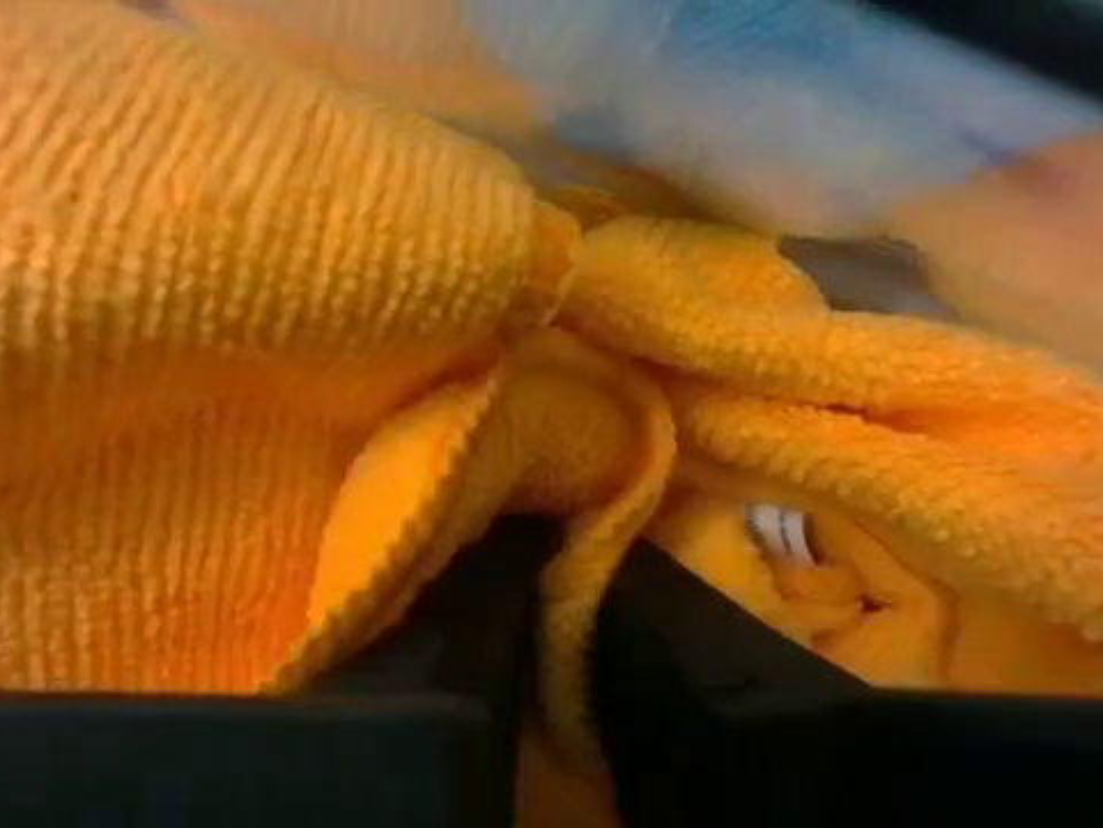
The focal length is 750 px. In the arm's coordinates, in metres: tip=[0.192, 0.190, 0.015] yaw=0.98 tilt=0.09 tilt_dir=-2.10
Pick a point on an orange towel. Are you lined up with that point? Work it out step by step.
Orange towel: at (554, 497)
Spot straight below the gripper: (561, 550)
Offset right in the picture: about -0.001 m
Offset up in the picture: about 0.016 m
Picture right, in the arm's axes = (cos(yaw), sin(yaw)) = (cos(0.98), sin(0.98)) = (0.557, 0.830)
Picture up, in the arm's axes = (-sin(yaw), cos(yaw)) = (-0.830, 0.557)
Move = offset right * picture right + offset up * picture up = -0.001 * (0.557, 0.830) + 0.016 * (-0.830, 0.557) = (-0.014, 0.008) m
Goal = tip + move = (0.192, 0.190) + (-0.014, 0.008) = (0.178, 0.198) m
Distance to move = sqrt((-0.014)^2 + 0.008^2) = 0.016 m
Lined up (within 0.02 m)? 0.016 < 0.02, so yes
